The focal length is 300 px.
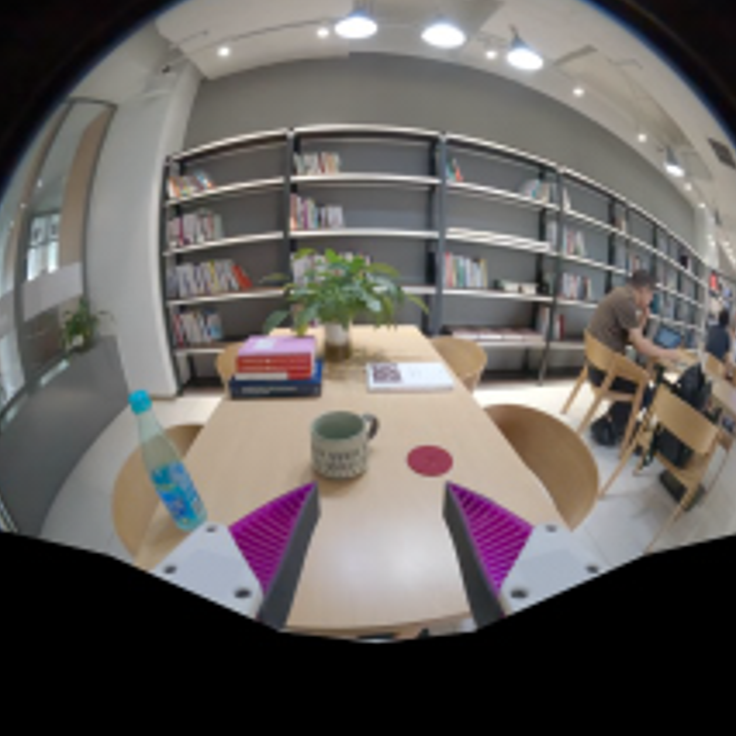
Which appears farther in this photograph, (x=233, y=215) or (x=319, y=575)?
(x=233, y=215)

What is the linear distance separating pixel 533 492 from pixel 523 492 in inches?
0.83

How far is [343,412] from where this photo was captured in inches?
21.45

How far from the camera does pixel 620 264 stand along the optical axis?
223.1cm

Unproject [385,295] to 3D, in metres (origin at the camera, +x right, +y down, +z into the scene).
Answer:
(0.054, -0.232, 0.946)

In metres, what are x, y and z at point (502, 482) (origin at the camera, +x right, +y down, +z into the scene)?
(0.242, 0.207, 0.480)

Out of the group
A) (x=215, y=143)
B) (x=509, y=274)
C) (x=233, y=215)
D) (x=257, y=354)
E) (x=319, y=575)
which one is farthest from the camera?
(x=509, y=274)

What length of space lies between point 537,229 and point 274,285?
91.96 inches

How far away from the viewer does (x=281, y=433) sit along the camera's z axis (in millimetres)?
625

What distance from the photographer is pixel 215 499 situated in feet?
1.420

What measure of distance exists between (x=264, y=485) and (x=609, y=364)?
1.816 meters

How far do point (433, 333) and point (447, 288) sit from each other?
35.8 centimetres

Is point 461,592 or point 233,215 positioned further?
point 233,215

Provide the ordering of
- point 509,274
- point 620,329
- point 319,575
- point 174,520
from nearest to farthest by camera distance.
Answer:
point 319,575, point 174,520, point 620,329, point 509,274

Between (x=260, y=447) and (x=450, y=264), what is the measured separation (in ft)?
6.639

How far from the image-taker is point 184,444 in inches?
26.32

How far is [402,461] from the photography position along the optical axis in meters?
0.548

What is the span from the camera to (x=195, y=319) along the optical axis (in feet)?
7.110

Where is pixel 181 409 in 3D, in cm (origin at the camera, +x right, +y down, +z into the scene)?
(-152.3, 33.4, 210.4)

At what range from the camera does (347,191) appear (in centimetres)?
204.8

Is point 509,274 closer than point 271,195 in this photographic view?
No

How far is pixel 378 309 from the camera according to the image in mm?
844

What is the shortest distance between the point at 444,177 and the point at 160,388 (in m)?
2.806
